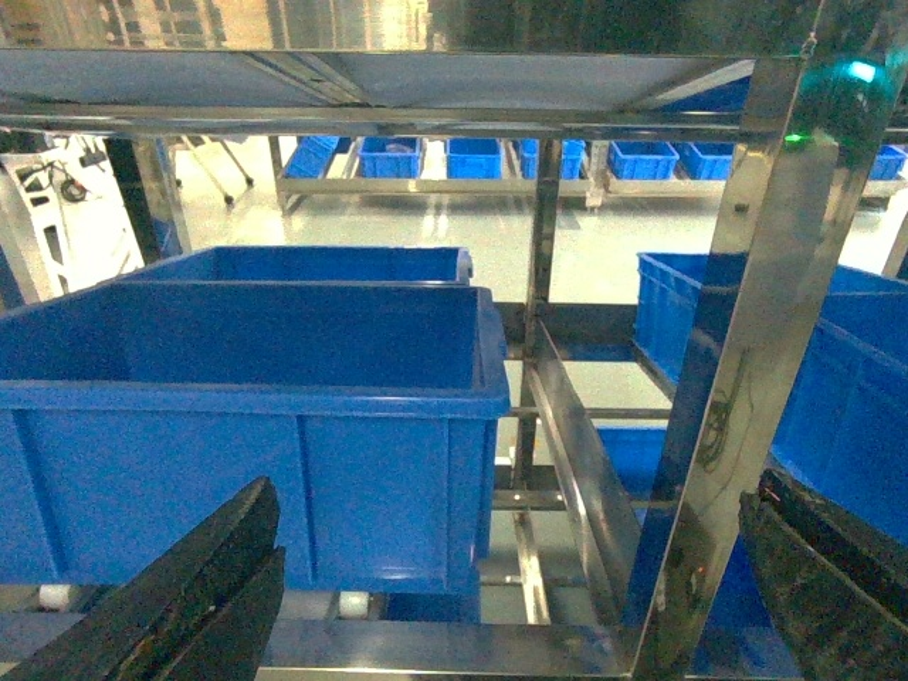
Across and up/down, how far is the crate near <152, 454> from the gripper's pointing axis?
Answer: It's 22.4 centimeters left and 18.9 centimeters down.
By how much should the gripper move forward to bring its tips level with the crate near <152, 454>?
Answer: 23.0 centimeters from the fingertips.
